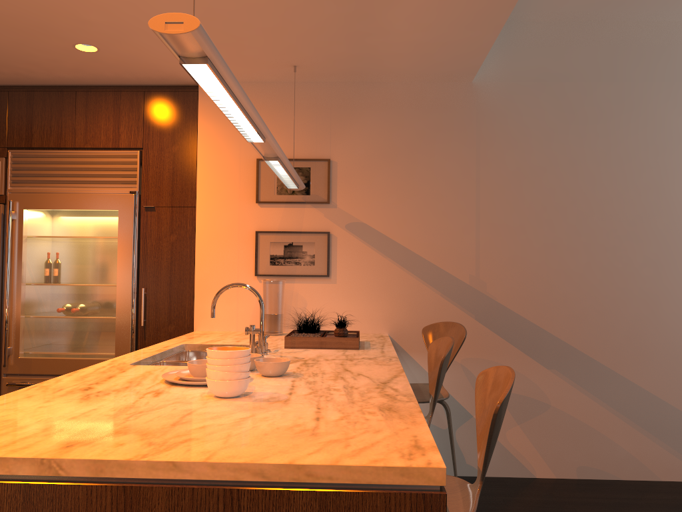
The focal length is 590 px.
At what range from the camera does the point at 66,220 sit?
4041mm

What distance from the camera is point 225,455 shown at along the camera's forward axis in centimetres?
125

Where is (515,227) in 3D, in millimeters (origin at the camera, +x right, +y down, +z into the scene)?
(1151, -186, 3888)

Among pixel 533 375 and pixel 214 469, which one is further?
pixel 533 375

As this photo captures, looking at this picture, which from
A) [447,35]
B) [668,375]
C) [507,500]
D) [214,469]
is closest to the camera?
[214,469]

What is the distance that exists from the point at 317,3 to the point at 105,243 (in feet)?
7.29

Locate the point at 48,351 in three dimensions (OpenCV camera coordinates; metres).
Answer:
(-1.99, 0.65, 4.01)

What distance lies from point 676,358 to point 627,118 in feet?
5.23

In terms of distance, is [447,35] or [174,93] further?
[174,93]

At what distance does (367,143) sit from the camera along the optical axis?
3.94m

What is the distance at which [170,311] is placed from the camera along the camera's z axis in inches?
157

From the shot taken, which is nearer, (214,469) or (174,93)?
(214,469)

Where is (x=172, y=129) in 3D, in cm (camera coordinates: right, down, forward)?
(-115, -86, 403)

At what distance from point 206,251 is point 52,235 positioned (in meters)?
1.08

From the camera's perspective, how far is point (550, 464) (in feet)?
12.6

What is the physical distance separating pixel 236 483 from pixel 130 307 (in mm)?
3021

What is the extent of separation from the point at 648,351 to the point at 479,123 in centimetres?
184

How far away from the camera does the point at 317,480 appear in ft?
3.92

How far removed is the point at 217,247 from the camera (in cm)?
395

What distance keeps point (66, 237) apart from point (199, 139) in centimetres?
113

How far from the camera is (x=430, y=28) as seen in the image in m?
3.09

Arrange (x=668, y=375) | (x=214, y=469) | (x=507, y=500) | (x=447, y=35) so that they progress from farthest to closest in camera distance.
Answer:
(x=668, y=375) > (x=507, y=500) > (x=447, y=35) > (x=214, y=469)

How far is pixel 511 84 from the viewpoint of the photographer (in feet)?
12.9
